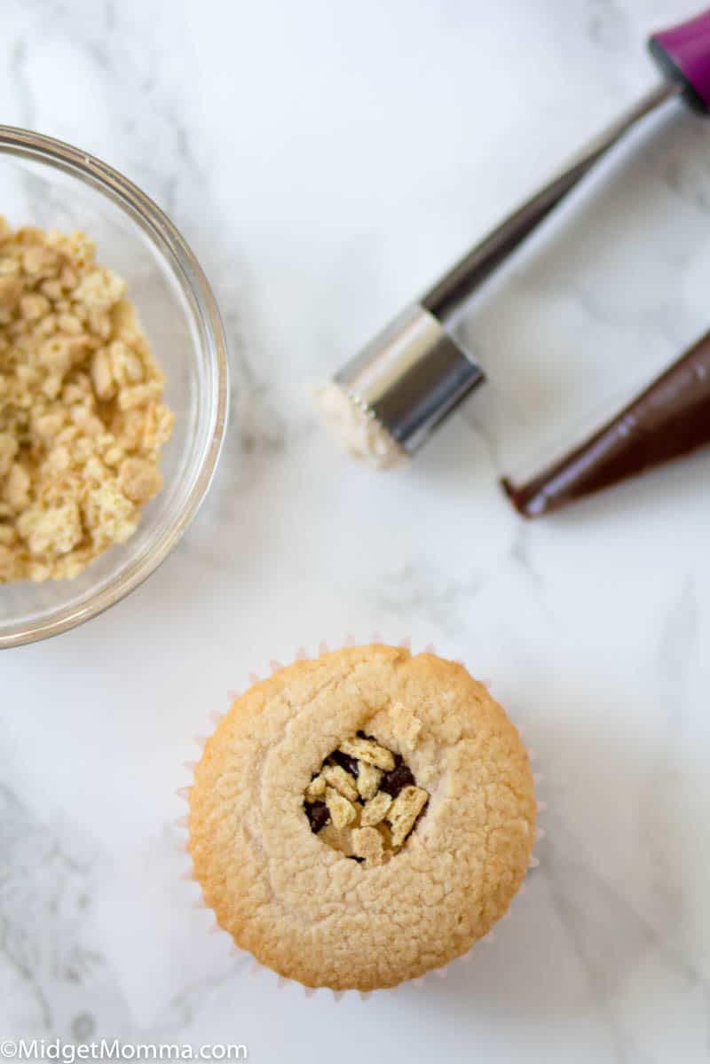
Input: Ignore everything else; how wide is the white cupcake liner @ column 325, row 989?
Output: 7 cm
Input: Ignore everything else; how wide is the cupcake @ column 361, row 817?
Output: 7 cm
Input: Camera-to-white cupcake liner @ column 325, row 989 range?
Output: 29 cm
